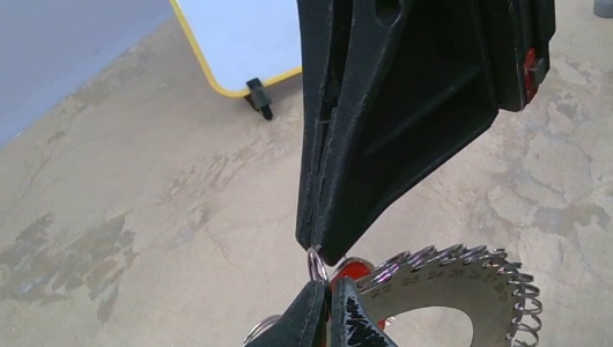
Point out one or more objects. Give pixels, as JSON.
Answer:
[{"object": "red key", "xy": [354, 270]}, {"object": "keyring", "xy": [462, 278]}]

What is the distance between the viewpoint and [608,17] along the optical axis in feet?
1.590

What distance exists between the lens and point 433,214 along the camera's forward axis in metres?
0.355

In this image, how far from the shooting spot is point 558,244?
30.6 cm

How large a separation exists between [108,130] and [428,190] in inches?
15.19

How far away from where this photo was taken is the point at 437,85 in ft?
0.507

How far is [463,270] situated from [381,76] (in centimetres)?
7.7

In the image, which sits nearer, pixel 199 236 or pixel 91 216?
pixel 199 236

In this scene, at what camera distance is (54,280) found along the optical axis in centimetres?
41.7

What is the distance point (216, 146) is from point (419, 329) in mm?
287

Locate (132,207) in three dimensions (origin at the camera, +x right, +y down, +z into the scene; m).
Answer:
(-0.155, 0.031, 0.463)

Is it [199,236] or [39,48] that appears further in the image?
[39,48]

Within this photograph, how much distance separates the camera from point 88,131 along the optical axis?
1.962ft

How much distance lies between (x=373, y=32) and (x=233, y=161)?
0.355 m

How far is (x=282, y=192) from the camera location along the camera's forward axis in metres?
0.422

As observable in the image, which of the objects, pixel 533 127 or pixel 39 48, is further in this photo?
pixel 39 48

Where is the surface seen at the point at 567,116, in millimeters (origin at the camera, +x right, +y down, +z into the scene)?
(216, -48, 393)

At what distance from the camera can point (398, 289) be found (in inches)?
6.51
